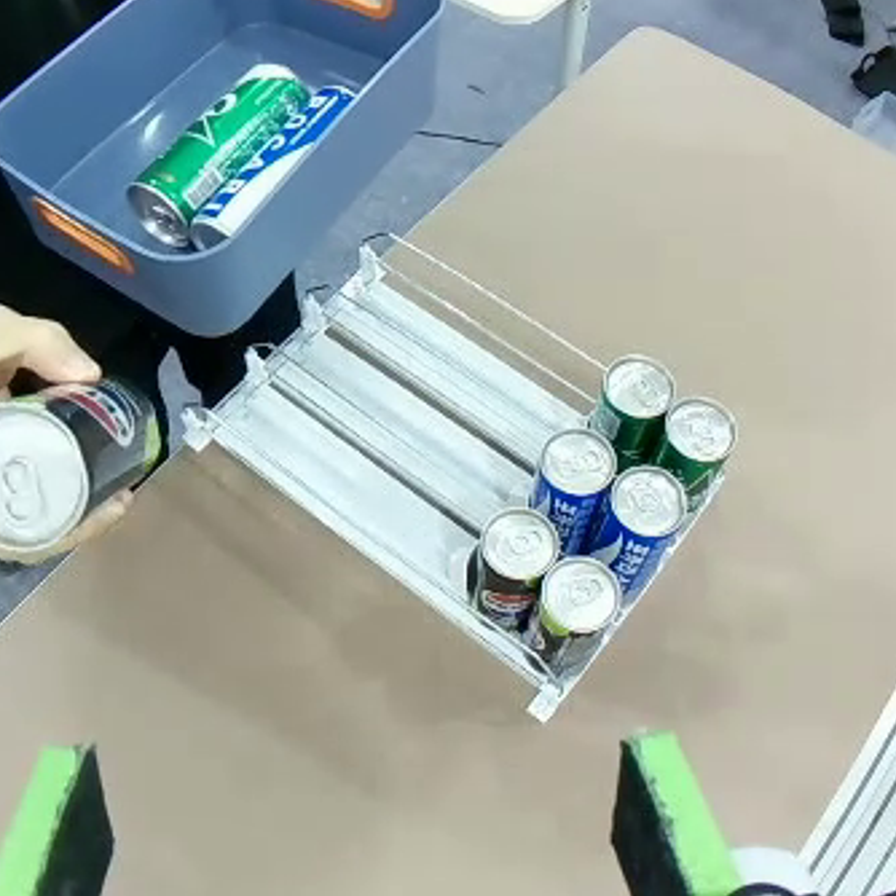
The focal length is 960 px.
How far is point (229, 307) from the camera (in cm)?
56.8
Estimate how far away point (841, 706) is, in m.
0.677
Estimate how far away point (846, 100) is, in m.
2.279
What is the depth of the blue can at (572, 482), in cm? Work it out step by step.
Physical span ≈ 7.0 cm
Edges: (557, 528), (589, 432)
Span in the image = sqrt((589 - 557)^2 + (528 - 432)^2) = 101 px
Depth = focal length * physical span / span in the image = 960 * 7.0 / 101 = 66.5 cm
